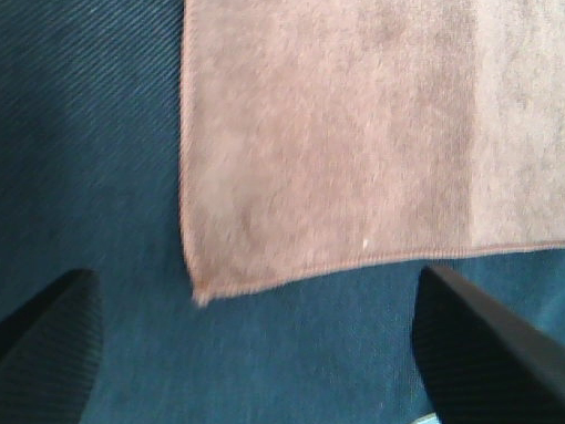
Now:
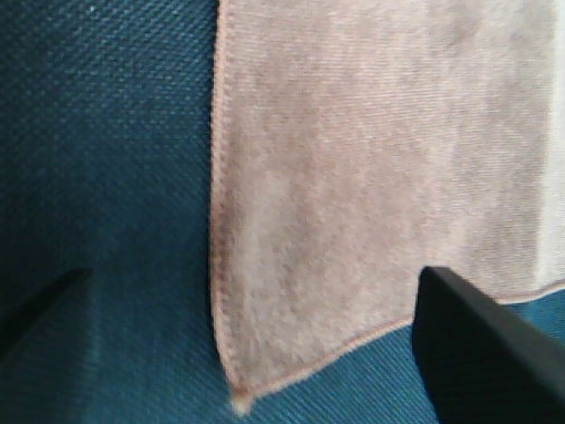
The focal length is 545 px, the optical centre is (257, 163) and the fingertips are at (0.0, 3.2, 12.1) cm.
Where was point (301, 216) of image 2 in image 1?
[254, 168]
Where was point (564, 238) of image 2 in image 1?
[504, 209]
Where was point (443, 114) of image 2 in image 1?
[376, 96]
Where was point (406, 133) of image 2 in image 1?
[343, 109]
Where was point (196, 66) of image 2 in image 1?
[168, 52]
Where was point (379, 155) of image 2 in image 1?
[320, 125]
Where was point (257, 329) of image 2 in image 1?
[217, 246]
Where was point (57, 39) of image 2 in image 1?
[67, 31]
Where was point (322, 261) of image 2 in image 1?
[273, 204]
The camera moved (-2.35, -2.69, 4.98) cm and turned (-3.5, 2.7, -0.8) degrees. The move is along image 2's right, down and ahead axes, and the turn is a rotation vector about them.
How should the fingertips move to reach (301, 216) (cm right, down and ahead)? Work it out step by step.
In image 1: (254, 168)
Lens distortion: small
With the camera's turn undone = (254, 168) rotated by (3.5, -2.7, 0.8) degrees = (228, 134)
Shift in y = 134 - 216 = -82 px
Pixels from centre = 134 - 163 = -29 px
Depth = (focal length * move down - pixels from centre * move ahead) / shift = (545 * (-2.69) - (-29) * 4.98) / (-82) = (-1466.05 - (-144.42)) / (-82) = -1321.63 / (-82) = 16.1 cm
Right of the camera = (x - centre x) * depth / focal length = (301 - 257) * 16.1 / 545 = 1.3 cm
Down from the camera = (y - centre y) * depth / focal length = (216 - 163) * 16.1 / 545 = 1.6 cm
Offset = (right, down, depth) - fingertips = (1.3, 1.6, 16.1) - (0.0, 3.2, 12.1) = (1.3, -1.6, 4.0) cm
Would closing now pinch that exact spot? no
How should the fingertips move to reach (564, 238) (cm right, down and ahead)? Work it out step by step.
In image 1: (504, 209)
Lens distortion: small
With the camera's turn undone = (504, 209) rotated by (3.5, -2.7, 0.8) degrees = (472, 178)
Shift in x = 472 - 564 = -92 px
Pixels from centre = 472 - 257 = 215 px
Depth = (focal length * move right - pixels from centre * move ahead) / shift = (545 * (-2.35) - 215 * 4.98) / (-92) = (-1280.75 - 1070.7) / (-92) = -2351.45 / (-92) = 25.6 cm
Right of the camera ≈ 14.3 cm
Down from the camera ≈ 3.5 cm
Offset = (right, down, depth) - fingertips = (14.3, 3.5, 25.6) - (0.0, 3.2, 12.1) = (14.3, 0.3, 13.5) cm
Would closing now pinch that exact spot? no
